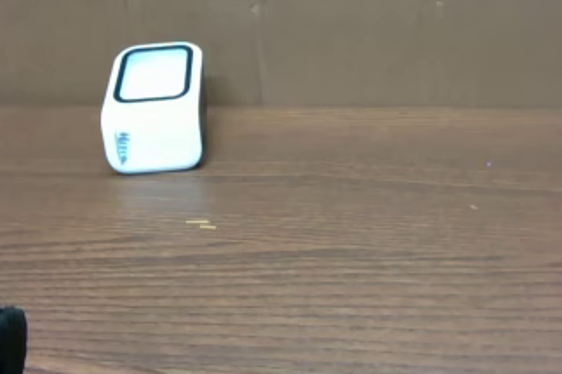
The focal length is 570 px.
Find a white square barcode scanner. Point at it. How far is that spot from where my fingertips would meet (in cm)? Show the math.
Where the fingertips would meet: pixel (291, 340), depth ≈ 9.5 cm
White square barcode scanner: pixel (152, 115), depth ≈ 51.4 cm
Ahead = object depth - fingertip depth = 51.4 - 9.5 = 41.9 cm
Right of the fingertips ≈ -12.7 cm
Down from the fingertips ≈ -5.1 cm
Total distance = sqrt(ahead^2 + right^2 + down^2) = sqrt(41.9^2 + (-12.7)^2 + (-5.1)^2) = 44.1 cm
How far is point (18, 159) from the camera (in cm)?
57.8
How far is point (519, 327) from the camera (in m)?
0.33
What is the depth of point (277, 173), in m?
0.52
